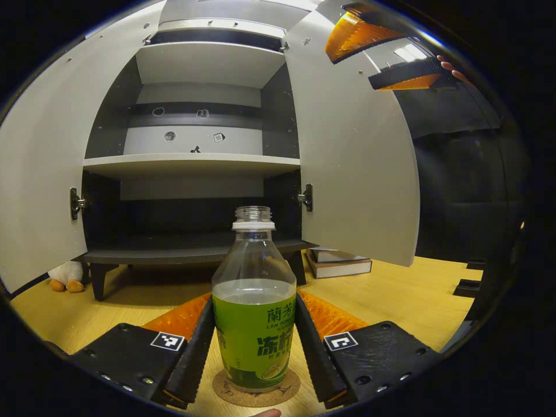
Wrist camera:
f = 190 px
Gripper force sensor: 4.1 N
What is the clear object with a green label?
A plastic bottle

Give the depth of the surface at <354, 269> relative to the camera.
476 millimetres

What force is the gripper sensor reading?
The gripper force sensor reads 4.1 N.

Which is nearest the camera out of the bottle at <253, 301> and the surface at <268, 223>?
the bottle at <253, 301>

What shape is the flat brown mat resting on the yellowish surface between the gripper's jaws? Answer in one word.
Round

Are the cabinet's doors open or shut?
Wide open

